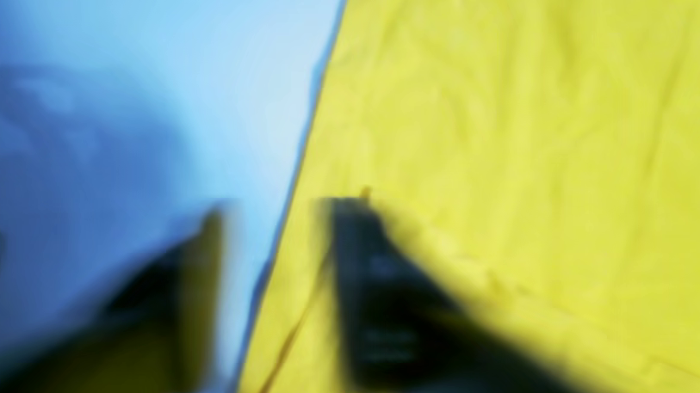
Guess how far pixel column 692, row 151 is from the lens. I need it in cm.
Roughly 19 cm
Work out how far pixel column 670, row 42 is from pixel column 571, row 192. I need it in cm.
Roughly 7 cm
What's the depth to pixel column 478, row 17 (cm)?
Roughly 21 cm
the depth at pixel column 465, row 30 (cm)?
Roughly 22 cm
How far off is pixel column 293, row 245 from whoever took this picture (cm)?
Roughly 21 cm
